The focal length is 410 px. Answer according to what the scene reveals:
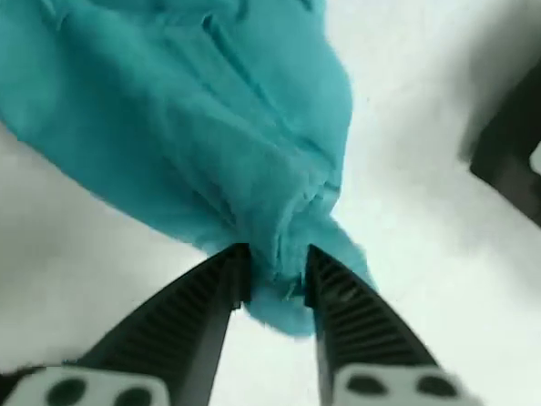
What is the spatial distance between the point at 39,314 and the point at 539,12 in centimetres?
33.5

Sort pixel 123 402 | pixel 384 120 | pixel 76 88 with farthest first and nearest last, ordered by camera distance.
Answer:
pixel 384 120 > pixel 76 88 > pixel 123 402

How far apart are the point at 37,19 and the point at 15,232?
10.8 cm

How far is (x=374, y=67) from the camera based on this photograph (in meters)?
0.232

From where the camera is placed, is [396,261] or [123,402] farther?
[396,261]

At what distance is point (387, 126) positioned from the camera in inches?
9.31

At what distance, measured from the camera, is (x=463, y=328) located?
26.1 cm

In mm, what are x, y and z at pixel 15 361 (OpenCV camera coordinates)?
(-142, 88, 230)

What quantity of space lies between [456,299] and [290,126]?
0.154m

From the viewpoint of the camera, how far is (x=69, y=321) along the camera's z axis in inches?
9.06

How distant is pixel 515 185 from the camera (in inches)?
8.70

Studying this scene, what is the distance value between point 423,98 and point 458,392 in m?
0.197

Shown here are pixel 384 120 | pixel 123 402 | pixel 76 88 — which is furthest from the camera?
pixel 384 120

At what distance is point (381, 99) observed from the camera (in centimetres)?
23.4

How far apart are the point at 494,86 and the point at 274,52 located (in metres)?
0.135

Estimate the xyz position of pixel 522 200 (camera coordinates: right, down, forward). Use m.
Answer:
(0.138, -0.001, 0.224)

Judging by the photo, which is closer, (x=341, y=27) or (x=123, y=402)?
(x=123, y=402)

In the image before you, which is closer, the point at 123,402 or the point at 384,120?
the point at 123,402

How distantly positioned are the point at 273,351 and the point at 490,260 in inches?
5.72

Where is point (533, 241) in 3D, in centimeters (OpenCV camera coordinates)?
(16.5, 2.4, 25.8)

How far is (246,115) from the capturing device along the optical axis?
202mm

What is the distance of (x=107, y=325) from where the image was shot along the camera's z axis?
23.3cm

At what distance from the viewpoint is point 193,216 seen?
8.12 inches
